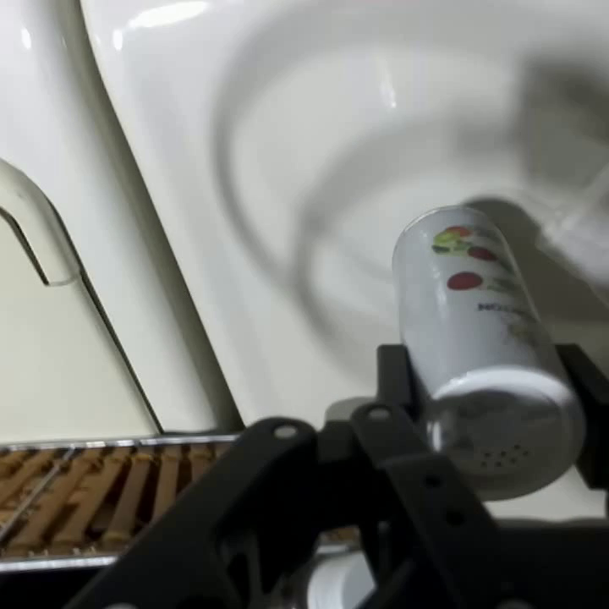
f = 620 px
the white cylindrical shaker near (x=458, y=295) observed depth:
16.3 cm
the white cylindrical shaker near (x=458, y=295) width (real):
3.5 cm
